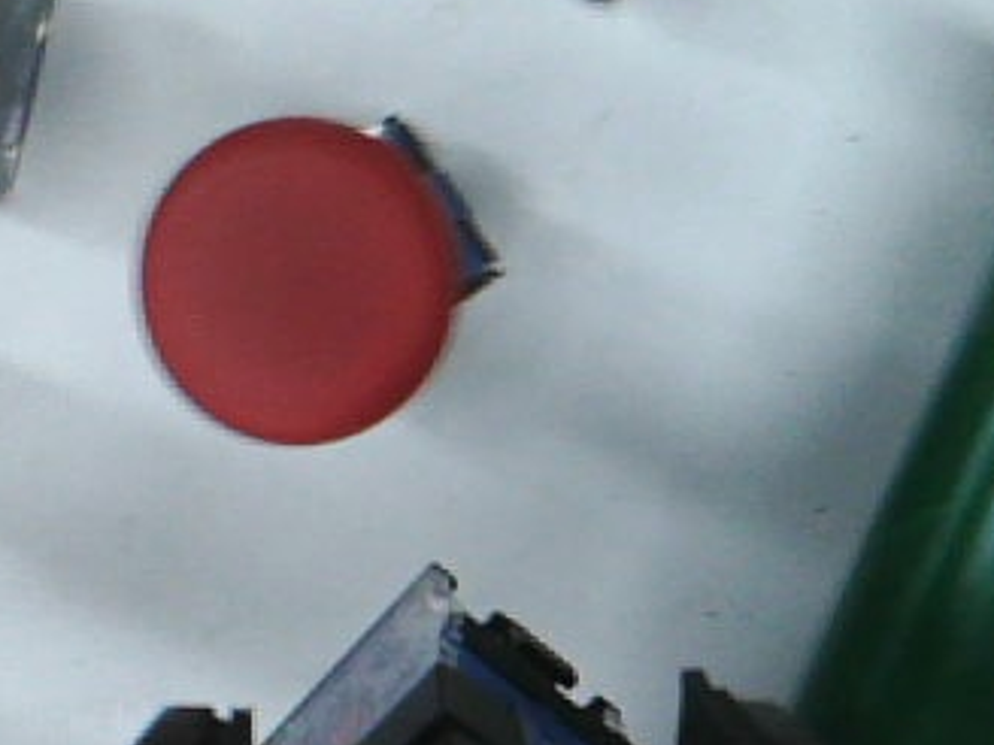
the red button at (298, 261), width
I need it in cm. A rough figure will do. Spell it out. Four centimetres
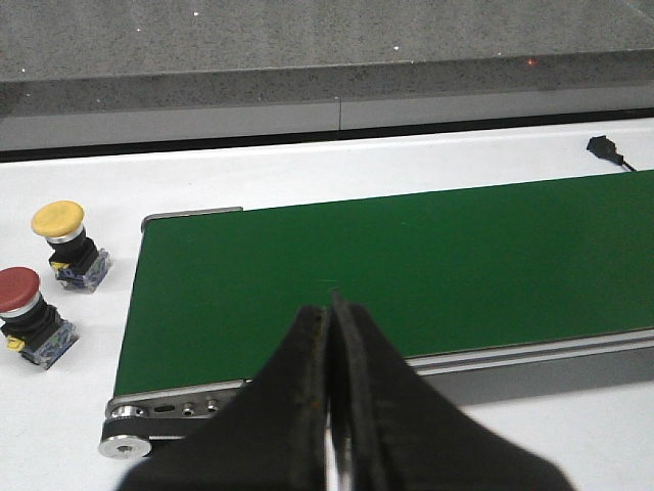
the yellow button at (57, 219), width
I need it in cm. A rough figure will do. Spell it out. Four centimetres
